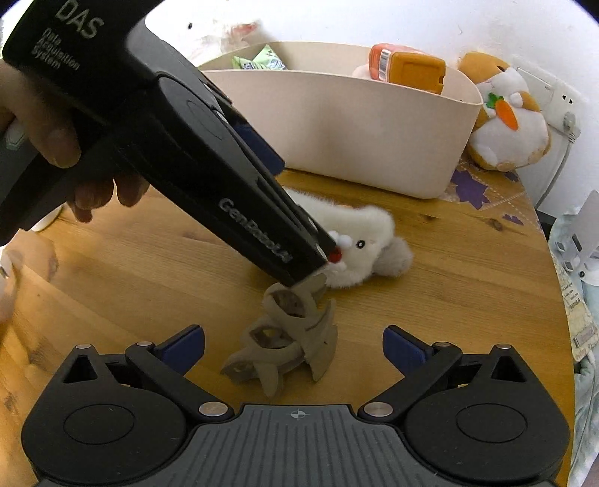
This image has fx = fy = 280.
<question>Depth of the spot at (266, 30) from the viewer?</question>
<answer>about 34.1 centimeters</answer>
<question>Can you measure the spot at (378, 129) to the spot at (496, 212)?</question>
<answer>about 19.3 centimeters</answer>
<question>How far into the scene is the spot at (432, 44), counting from the camera?</question>
<answer>about 29.2 centimeters</answer>
<question>Work out how far the spot at (496, 212) is from the camera's viewpoint.</question>
<answer>about 27.5 centimeters</answer>
<question>For the log: distance between the spot at (437, 133) and the spot at (432, 44)?</question>
<answer>about 25.6 centimeters</answer>
<question>How far is the spot at (447, 212) from where the picture was taken?</question>
<answer>about 27.1 centimeters</answer>
<question>the camera and the spot at (437, 133) less than 40 centimeters apart?</question>
<answer>yes</answer>
